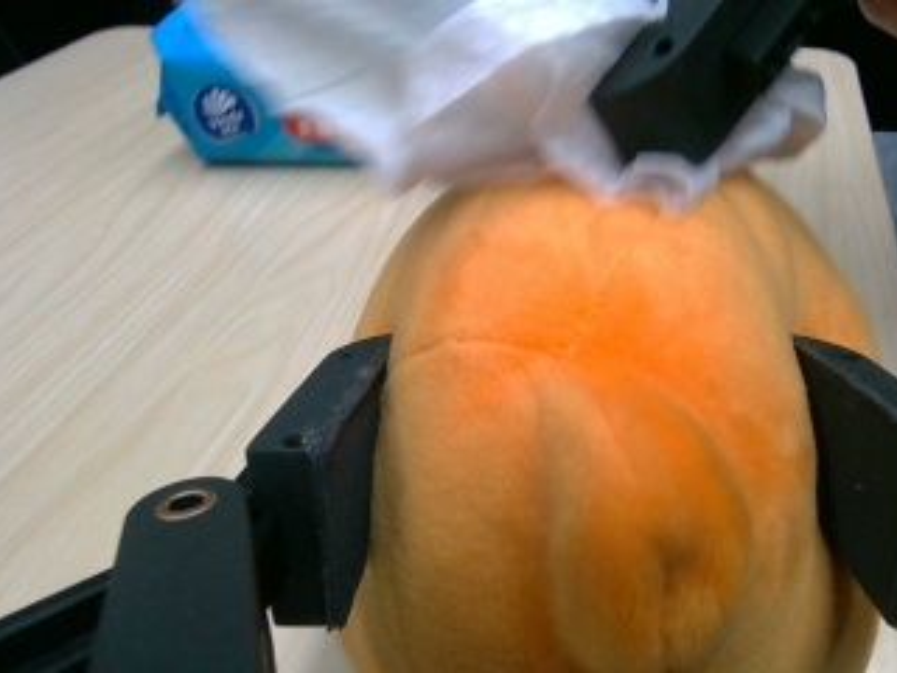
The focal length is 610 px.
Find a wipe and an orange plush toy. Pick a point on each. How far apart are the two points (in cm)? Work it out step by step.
Wipe: pixel (447, 82), depth ~ 8.0 cm
Orange plush toy: pixel (598, 542), depth ~ 6.7 cm
Difference across the image ~ 5.9 cm
Depth difference = 8.0 - 6.7 = 1.3 cm
Total distance = sqrt(difference across the image**2 + depth difference**2) = sqrt(5.9**2 + 1.3**2) = 6.0 cm
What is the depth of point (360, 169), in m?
0.320
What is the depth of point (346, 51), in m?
0.081
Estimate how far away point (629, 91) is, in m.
0.084
